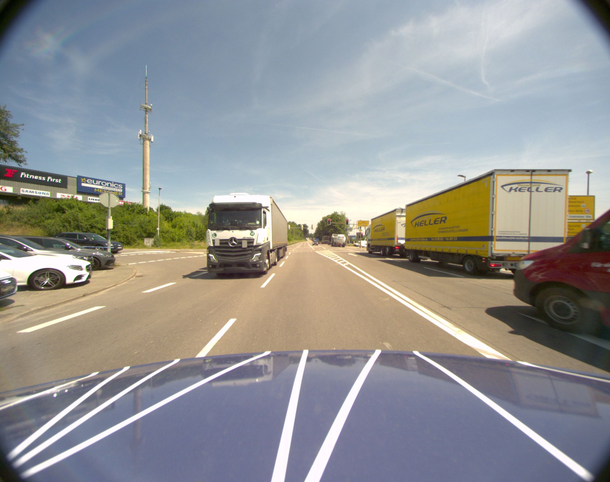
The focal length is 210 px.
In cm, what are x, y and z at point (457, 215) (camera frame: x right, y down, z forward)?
(687, -125, 975)

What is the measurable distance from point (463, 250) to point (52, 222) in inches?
1571

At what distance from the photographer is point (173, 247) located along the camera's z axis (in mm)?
31182

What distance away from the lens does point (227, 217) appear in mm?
10292

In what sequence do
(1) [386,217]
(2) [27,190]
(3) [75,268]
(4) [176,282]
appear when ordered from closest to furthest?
(3) [75,268] < (4) [176,282] < (1) [386,217] < (2) [27,190]

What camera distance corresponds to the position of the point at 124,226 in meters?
29.1

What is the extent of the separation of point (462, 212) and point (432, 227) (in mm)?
2517

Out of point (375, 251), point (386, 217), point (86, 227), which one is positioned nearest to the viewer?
point (386, 217)

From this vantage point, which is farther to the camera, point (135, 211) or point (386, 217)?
point (135, 211)

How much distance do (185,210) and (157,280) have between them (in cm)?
4778

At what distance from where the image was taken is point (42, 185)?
3714cm

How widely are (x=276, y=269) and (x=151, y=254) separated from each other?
15.1 meters

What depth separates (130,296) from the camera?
7.09 metres

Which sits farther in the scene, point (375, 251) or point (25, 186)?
point (25, 186)

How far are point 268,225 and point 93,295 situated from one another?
22.0 feet

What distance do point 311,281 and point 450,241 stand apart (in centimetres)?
695

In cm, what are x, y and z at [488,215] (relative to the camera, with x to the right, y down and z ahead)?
(677, -103, 794)

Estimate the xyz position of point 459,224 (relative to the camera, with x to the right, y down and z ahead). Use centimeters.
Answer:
(685, -82, 959)

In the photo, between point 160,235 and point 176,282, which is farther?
point 160,235

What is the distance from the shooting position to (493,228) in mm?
7734

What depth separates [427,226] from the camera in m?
12.2

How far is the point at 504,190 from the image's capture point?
7.31 metres

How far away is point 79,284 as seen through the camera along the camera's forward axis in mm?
7291
